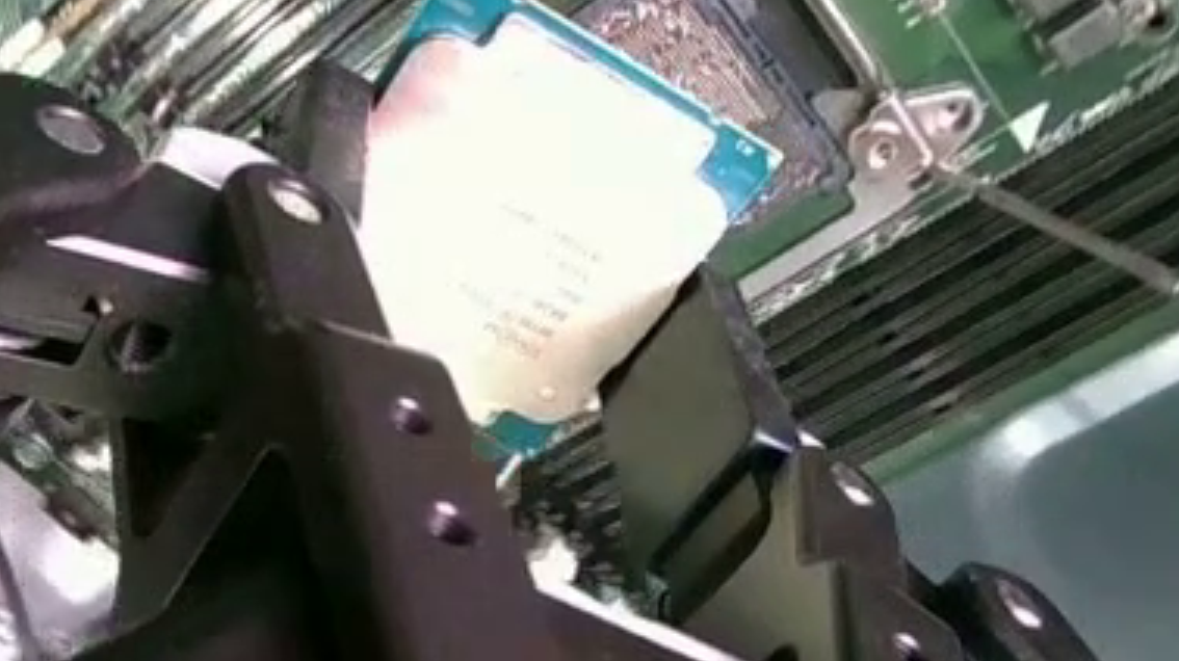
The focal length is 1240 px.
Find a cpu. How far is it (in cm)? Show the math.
Location: (584, 185)
Endpoints: (378, 99), (656, 316)
Apparent size = √((656 - 378)² + (316 - 99)²) = 353 px
True size ≈ 4.4 cm
Depth = focal length · true size / apparent size = 1240 · 4.4 / 353 = 15.5 cm
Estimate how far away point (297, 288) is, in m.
0.10
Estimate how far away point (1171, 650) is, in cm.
18.7
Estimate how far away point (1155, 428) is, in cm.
21.9
